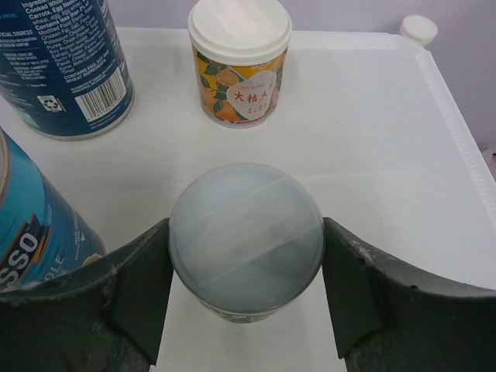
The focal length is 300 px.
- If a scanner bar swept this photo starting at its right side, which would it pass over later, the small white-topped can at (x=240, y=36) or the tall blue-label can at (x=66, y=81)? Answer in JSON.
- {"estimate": "the tall blue-label can"}
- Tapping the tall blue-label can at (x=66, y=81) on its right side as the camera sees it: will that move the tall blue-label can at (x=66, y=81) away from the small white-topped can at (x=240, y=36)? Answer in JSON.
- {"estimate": "yes"}
